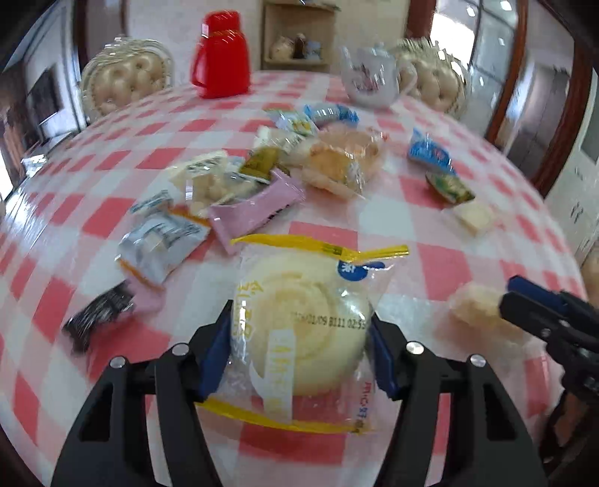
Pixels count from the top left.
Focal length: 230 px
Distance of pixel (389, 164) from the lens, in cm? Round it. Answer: 27 cm.
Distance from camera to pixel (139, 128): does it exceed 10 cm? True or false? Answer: true
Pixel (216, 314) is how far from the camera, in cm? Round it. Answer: Estimated at 13 cm.
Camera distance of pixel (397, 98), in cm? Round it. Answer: 41 cm from the camera.
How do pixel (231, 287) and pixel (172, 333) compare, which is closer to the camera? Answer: Pixel (172, 333) is closer.
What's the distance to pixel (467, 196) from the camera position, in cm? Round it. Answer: The camera is 21 cm from pixel (467, 196).
